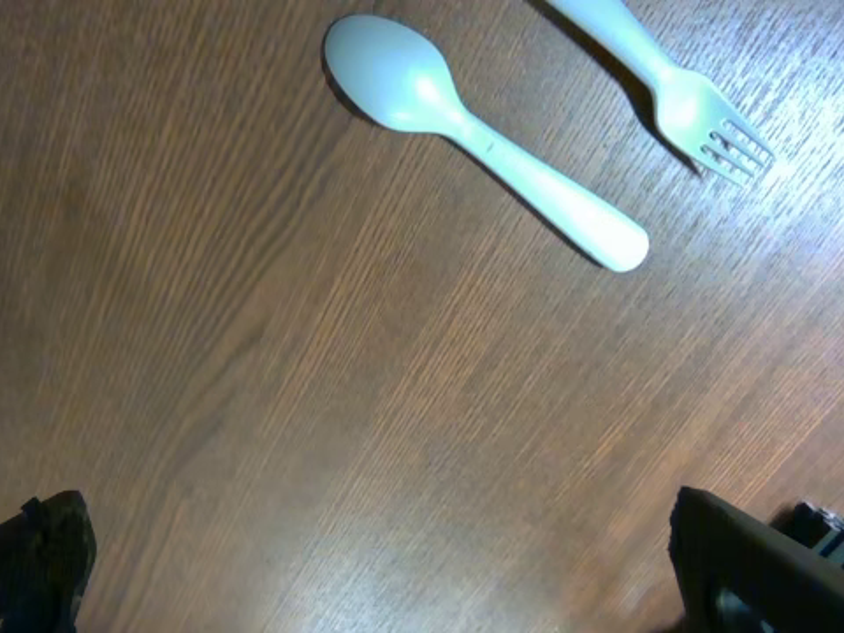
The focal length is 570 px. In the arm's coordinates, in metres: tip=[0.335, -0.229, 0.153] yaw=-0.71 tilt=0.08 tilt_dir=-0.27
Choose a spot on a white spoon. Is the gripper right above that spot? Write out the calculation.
White spoon: pixel (391, 69)
Spot straight below the gripper: (341, 251)
Offset right in the image ≈ 0.019 m
Offset up in the image ≈ 0.072 m
Image right, in the arm's axes = (cos(yaw), sin(yaw)) = (cos(-0.71), sin(-0.71)) = (0.758, -0.652)
Image up, in the arm's axes = (-sin(yaw), cos(yaw)) = (0.652, 0.758)
Move = offset right * image right + offset up * image up = 0.019 * (0.758, -0.652) + 0.072 * (0.652, 0.758) = (0.061, 0.042) m
New position = tip + move = (0.335, -0.229) + (0.061, 0.042) = (0.396, -0.187) m
Distance to move = sqrt(0.061^2 + 0.042^2) = 0.074 m
Lined up (within 0.02 m)? 0.074 >= 0.02, so no
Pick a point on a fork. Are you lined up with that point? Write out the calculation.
Fork: pixel (698, 120)
Spot straight below the gripper: (341, 251)
Offset right in the image ≈ 0.143 m
Offset up in the image ≈ 0.053 m
Image right, in the arm's axes = (cos(yaw), sin(yaw)) = (cos(-0.71), sin(-0.71)) = (0.758, -0.652)
Image up, in the arm's axes = (-sin(yaw), cos(yaw)) = (0.652, 0.758)
Move = offset right * image right + offset up * image up = 0.143 * (0.758, -0.652) + 0.053 * (0.652, 0.758) = (0.143, -0.053) m
New position = tip + move = (0.335, -0.229) + (0.143, -0.053) = (0.478, -0.282) m
Distance to move = sqrt(0.143^2 + (-0.053)^2) = 0.153 m
Lined up (within 0.02 m)? 0.153 >= 0.02, so no
